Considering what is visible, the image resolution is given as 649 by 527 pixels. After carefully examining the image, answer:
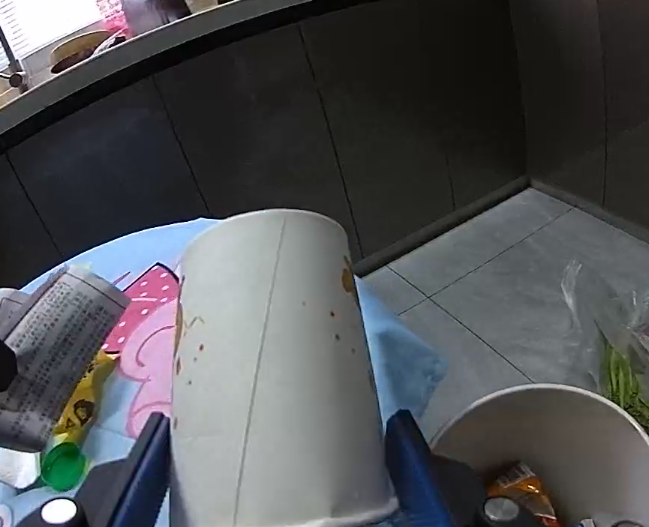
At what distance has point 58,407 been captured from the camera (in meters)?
0.141

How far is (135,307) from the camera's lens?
0.416m

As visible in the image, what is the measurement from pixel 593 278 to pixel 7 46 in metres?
1.591

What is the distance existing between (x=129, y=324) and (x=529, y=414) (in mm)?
366

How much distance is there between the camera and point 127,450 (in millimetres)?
271

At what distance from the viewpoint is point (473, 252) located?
1302 mm

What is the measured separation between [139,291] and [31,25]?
1219mm

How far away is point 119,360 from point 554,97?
1353 mm

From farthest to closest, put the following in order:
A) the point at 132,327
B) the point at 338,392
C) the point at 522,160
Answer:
the point at 522,160
the point at 132,327
the point at 338,392

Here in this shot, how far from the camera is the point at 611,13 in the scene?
871 millimetres

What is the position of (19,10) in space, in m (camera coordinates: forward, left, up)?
(1.029, 0.904, 0.811)

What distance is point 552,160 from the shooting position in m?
1.344

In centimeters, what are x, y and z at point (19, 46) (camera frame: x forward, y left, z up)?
(107.9, 91.0, 70.0)

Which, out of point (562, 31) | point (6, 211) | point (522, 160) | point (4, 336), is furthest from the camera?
point (522, 160)

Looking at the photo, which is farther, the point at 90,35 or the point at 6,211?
the point at 90,35

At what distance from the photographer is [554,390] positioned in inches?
13.13

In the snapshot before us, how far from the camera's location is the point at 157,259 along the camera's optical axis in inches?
18.97

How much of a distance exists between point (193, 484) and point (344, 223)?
45.06 inches

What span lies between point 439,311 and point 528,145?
27.88 inches

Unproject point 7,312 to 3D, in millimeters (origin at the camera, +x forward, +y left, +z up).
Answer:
(144, 119, -16)

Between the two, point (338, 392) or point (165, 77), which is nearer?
point (338, 392)

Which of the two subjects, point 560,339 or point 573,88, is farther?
point 573,88

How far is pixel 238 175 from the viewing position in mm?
1023
